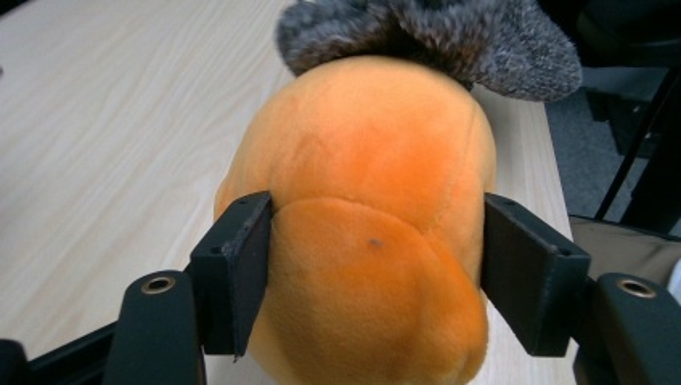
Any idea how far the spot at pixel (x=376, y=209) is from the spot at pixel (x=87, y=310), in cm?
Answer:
Roughly 18.7 centimetres.
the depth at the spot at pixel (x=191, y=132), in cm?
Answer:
About 27.1 centimetres from the camera.
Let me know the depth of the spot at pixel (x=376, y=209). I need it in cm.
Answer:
7.9 centimetres or so.
